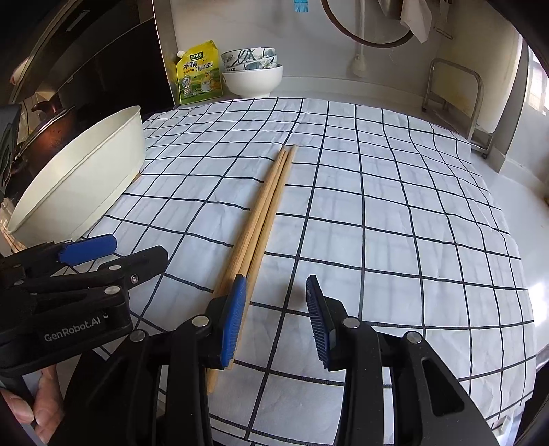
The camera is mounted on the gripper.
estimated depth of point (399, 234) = 5.9 in.
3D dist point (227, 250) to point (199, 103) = 19.2 in.
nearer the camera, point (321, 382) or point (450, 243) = Point (321, 382).
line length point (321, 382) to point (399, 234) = 4.9 in.
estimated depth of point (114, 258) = 6.0 in.
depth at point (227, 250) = 6.0 in.
